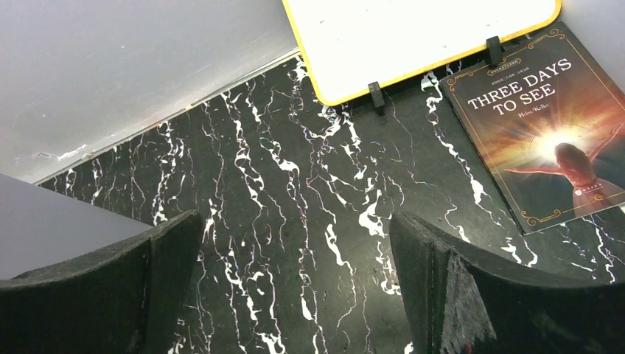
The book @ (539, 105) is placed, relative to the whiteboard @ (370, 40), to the right in this shot.
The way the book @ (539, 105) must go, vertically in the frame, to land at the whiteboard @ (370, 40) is up.
